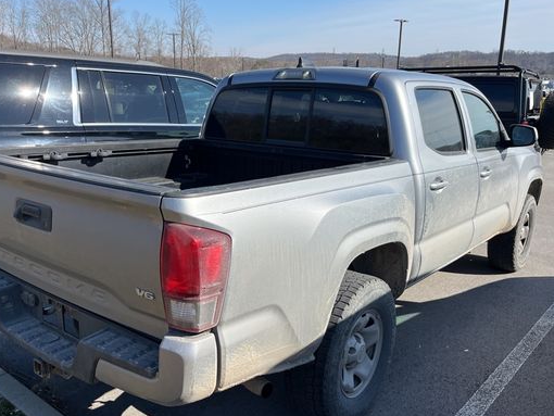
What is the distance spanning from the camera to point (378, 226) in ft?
9.61

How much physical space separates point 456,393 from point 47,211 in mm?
2654

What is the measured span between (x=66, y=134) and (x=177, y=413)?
3.14 meters

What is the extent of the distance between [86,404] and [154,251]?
165cm

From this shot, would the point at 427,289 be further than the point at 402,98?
Yes

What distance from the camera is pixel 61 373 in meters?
2.52

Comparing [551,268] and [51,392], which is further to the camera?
[551,268]

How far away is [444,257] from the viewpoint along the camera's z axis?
13.0 ft

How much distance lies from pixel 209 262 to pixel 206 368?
417mm

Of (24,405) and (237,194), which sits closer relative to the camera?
(237,194)

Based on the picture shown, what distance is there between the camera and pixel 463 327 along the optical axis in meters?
4.40

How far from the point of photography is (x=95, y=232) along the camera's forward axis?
2218mm

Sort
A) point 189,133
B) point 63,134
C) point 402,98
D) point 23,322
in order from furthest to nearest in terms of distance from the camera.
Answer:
point 189,133
point 63,134
point 402,98
point 23,322

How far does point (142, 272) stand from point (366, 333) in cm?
155

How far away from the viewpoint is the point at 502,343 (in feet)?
13.6

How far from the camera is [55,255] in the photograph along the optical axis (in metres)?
2.44

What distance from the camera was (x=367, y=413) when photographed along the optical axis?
124 inches

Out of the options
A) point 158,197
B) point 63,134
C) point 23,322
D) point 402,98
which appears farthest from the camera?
point 63,134

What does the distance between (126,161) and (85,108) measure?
1842 mm

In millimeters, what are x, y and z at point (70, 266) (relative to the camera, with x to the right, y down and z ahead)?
(-935, 265, 2399)

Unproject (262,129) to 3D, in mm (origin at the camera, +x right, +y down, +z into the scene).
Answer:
(-113, -594, 4119)

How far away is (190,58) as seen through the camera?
156 feet

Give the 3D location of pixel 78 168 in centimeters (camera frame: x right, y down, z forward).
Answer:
(-132, -26, 355)
